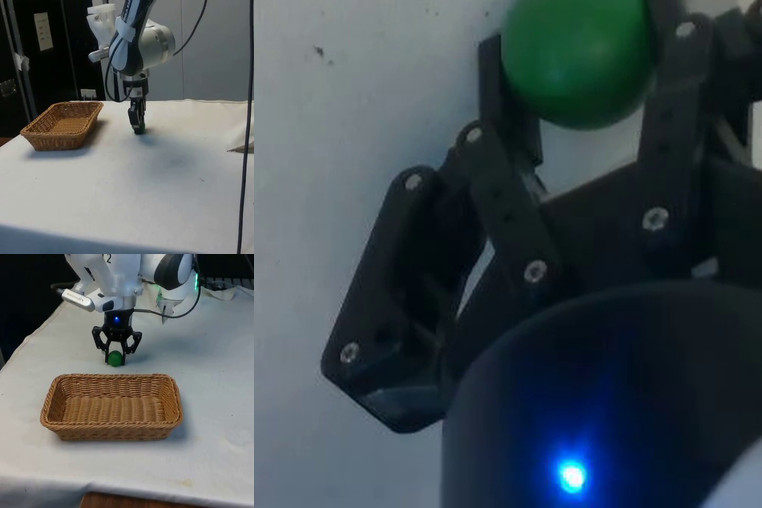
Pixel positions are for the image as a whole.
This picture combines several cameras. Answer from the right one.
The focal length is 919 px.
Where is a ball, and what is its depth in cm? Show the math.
Position in the image: (579, 45)
Edge pixels: (501, 57), (652, 35)
Size in pixels = sqrt((652 - 501)**2 + (57 - 35)**2) = 153 px
True size ~ 3.9 cm
Distance from the camera = focal length * true size / size in pixels = 919 * 3.9 / 153 = 23.4 cm
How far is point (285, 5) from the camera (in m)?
0.254
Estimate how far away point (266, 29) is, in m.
0.258
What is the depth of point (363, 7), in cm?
25.6
